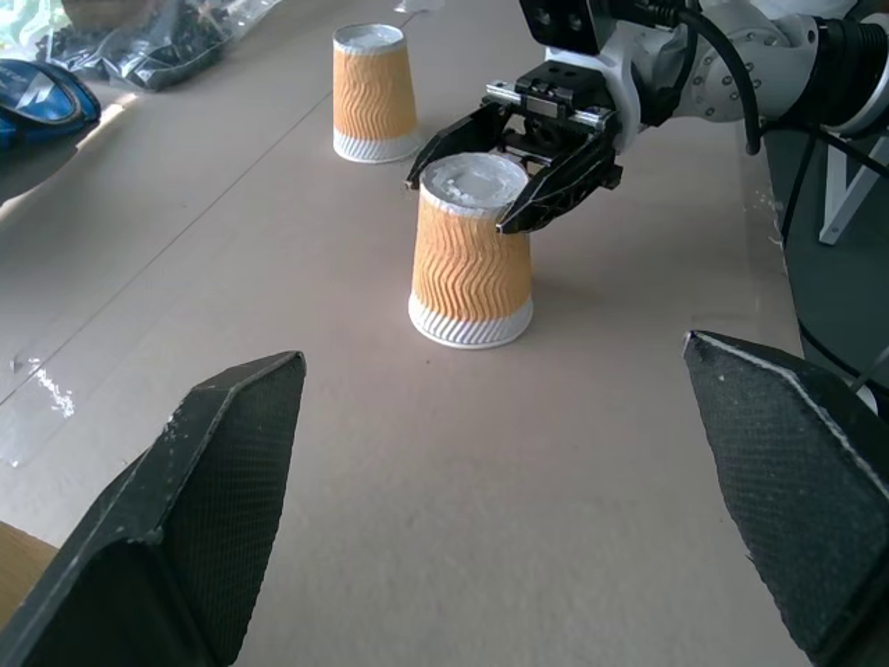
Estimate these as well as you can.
Let's figure out how wide the held cup seen at (472, 257) is. Report lengths in inches. about 2.3 inches
What is the distance between the camera and the held cup seen at (472, 257)? Report lengths in inches. about 10.4 inches
what length is the held cup seen at (472, 257)
Report lengths in inches. about 4.0 inches
